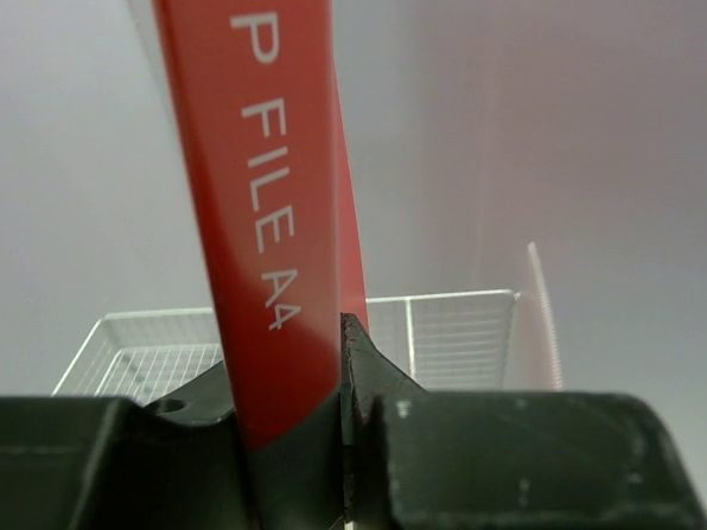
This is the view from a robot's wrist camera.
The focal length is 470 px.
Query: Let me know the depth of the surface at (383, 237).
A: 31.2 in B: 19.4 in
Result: B
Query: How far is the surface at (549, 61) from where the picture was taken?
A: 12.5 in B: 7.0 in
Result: A
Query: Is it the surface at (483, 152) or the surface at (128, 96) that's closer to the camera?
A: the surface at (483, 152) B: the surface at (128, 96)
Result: A
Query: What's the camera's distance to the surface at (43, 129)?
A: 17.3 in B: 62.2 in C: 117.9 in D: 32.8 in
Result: A
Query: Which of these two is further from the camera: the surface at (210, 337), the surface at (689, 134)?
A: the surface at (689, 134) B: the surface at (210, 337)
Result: B
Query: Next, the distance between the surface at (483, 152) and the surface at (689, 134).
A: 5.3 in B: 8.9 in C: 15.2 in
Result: A
